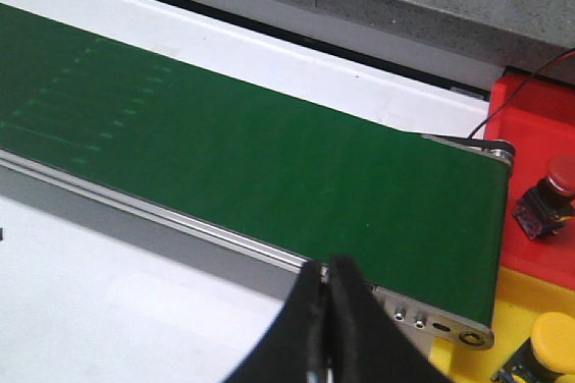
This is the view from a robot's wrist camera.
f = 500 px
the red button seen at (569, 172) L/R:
Right.
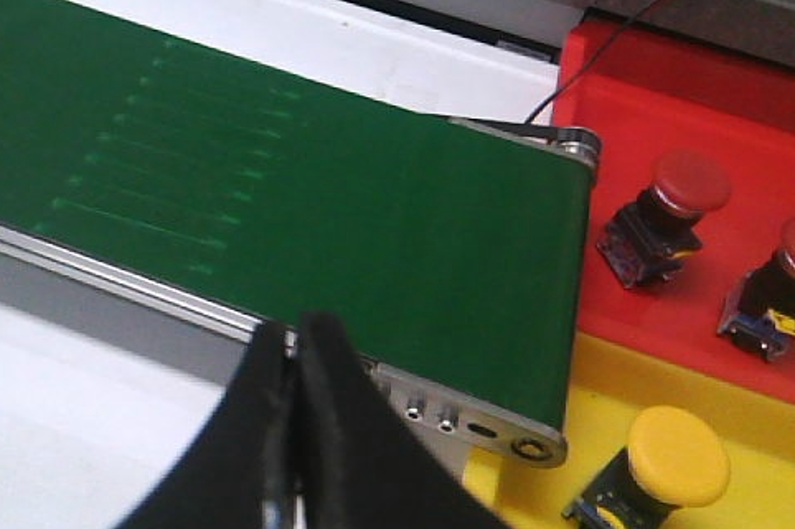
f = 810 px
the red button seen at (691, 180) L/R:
Right.
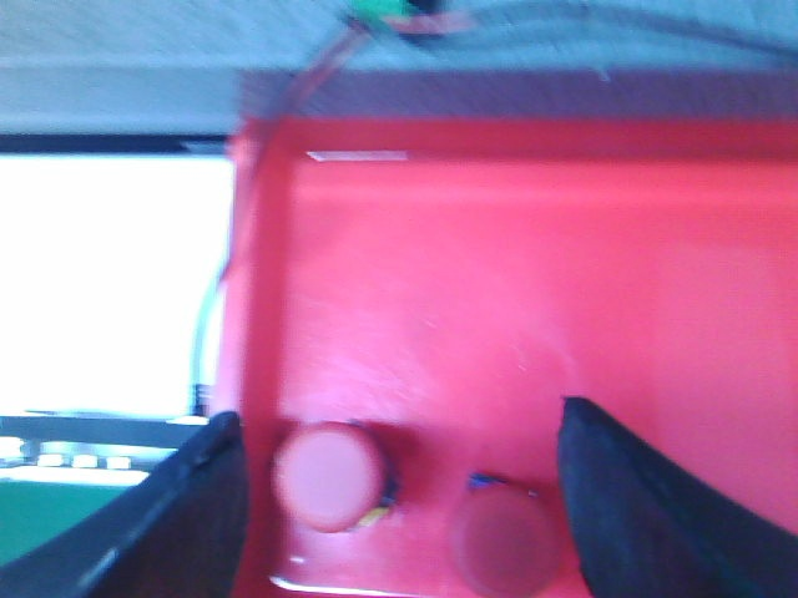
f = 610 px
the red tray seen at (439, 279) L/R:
Right.
